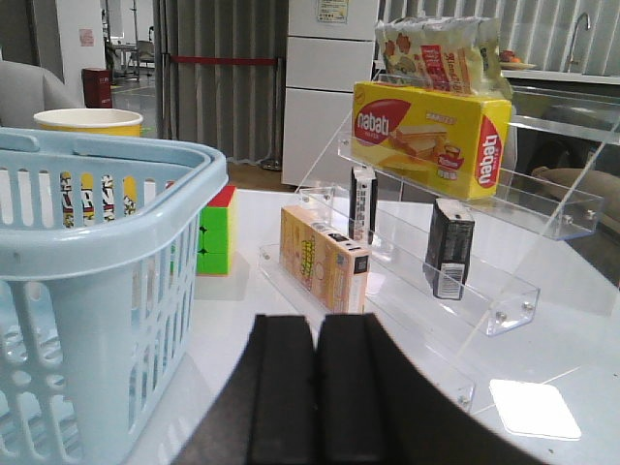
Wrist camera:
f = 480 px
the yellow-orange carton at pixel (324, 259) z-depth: 50.2 cm
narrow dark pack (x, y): (363, 201)
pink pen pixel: no pink pen visible
